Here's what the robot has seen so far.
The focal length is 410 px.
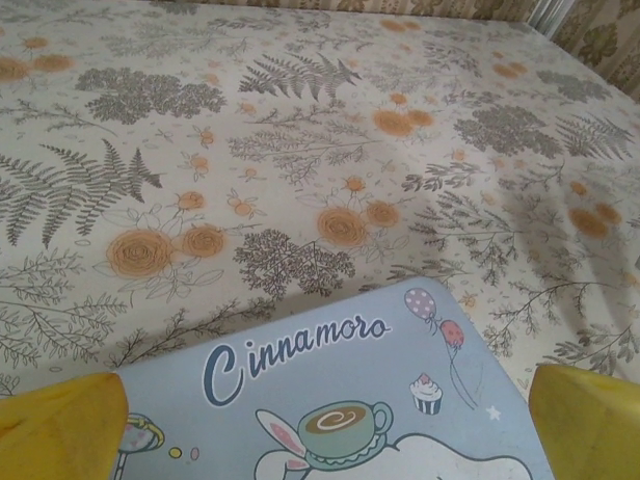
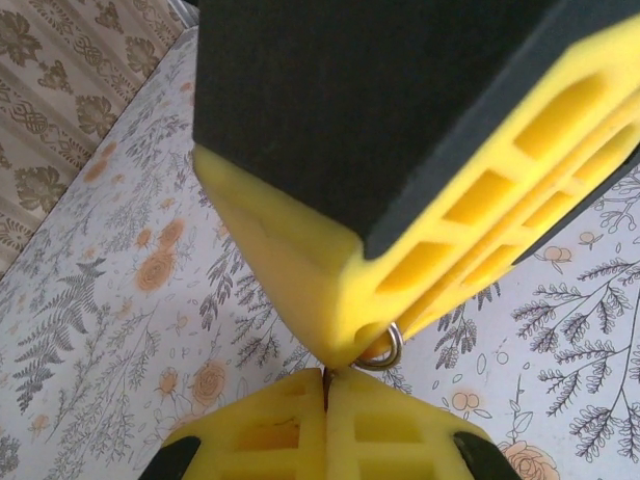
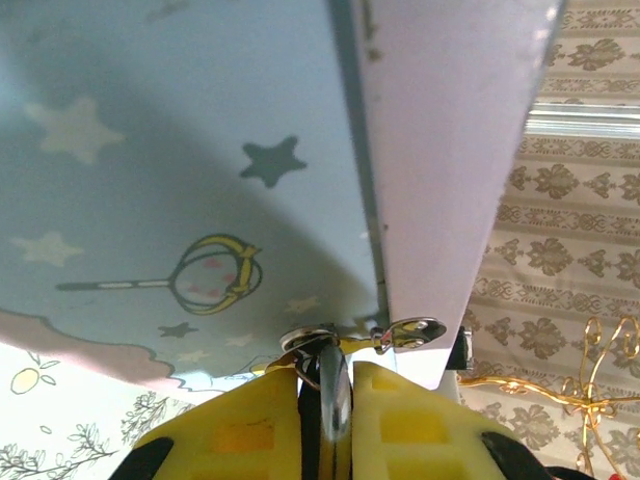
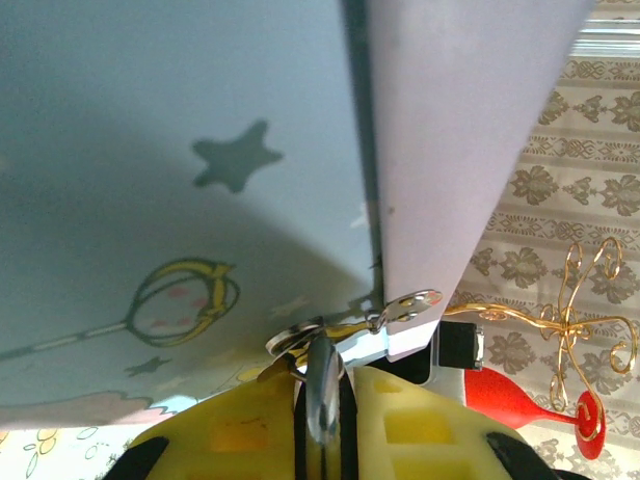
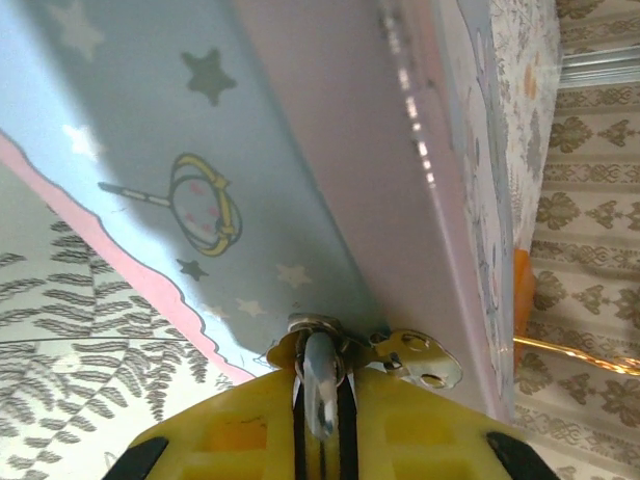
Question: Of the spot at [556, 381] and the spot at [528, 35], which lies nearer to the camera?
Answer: spot at [528, 35]

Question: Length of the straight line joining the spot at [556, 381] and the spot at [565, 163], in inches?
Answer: 14.7

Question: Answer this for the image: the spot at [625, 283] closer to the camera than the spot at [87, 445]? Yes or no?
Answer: no

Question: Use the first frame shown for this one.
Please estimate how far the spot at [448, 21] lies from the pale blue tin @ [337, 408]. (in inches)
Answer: 28.3

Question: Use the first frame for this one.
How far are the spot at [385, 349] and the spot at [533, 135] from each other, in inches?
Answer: 16.9

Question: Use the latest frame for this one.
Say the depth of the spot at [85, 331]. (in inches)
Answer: 4.6

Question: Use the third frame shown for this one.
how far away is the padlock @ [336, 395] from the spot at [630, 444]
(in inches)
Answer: 30.1

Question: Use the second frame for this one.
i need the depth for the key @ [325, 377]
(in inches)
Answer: 3.3

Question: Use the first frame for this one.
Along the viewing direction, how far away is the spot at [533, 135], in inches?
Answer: 19.3

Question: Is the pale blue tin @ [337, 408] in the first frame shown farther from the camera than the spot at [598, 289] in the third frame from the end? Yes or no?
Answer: no

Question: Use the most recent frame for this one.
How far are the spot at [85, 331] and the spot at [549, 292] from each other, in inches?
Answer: 28.6

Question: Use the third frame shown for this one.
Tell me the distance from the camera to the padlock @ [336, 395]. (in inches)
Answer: 2.6

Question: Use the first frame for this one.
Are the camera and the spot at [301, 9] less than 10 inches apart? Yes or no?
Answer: no

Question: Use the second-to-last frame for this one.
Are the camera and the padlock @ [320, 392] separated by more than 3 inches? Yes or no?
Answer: no

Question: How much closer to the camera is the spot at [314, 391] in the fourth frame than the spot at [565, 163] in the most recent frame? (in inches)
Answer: 25.6

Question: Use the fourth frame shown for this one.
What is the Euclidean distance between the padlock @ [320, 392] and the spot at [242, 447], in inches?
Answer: 0.7

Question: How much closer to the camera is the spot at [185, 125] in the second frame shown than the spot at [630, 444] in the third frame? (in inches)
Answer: 3.2

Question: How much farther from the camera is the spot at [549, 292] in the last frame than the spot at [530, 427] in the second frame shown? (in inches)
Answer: 19.2

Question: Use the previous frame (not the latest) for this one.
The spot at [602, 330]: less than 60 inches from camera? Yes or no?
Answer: yes

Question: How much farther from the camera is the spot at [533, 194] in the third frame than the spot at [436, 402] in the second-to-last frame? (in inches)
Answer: 25.9

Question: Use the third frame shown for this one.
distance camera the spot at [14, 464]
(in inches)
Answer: 4.9

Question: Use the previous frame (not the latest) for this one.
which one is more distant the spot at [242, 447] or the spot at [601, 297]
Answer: spot at [601, 297]

